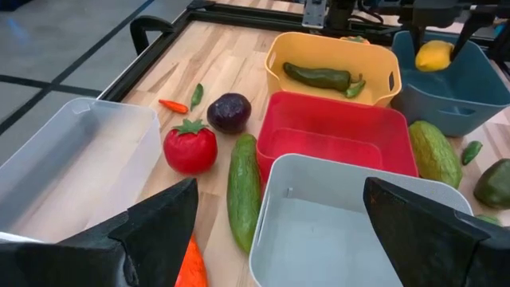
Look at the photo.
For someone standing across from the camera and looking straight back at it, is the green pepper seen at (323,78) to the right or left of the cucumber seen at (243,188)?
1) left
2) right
1) left
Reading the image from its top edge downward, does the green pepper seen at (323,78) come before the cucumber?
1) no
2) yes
2) yes
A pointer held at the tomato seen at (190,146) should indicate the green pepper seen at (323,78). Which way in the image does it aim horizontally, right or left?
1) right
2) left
1) right
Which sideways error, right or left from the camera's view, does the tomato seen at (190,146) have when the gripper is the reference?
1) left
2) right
1) left
